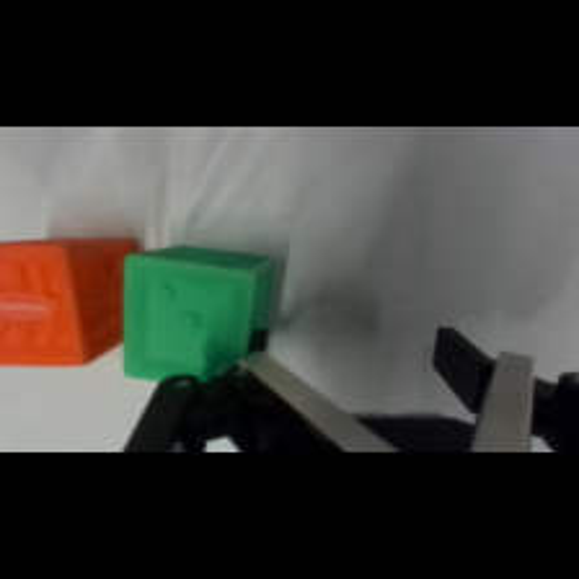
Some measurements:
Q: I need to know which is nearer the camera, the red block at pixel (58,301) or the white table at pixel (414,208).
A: the red block
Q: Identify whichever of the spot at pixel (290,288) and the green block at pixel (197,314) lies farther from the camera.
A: the spot at pixel (290,288)
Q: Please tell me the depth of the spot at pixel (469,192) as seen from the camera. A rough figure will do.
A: ~0.15 metres
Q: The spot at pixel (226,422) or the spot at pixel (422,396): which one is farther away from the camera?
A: the spot at pixel (422,396)
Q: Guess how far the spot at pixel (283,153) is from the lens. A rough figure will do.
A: ~0.16 metres
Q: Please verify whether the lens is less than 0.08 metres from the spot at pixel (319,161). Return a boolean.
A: false
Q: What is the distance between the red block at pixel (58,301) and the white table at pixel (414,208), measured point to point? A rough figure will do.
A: ~0.17 metres
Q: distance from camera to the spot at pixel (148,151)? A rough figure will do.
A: ~0.16 metres
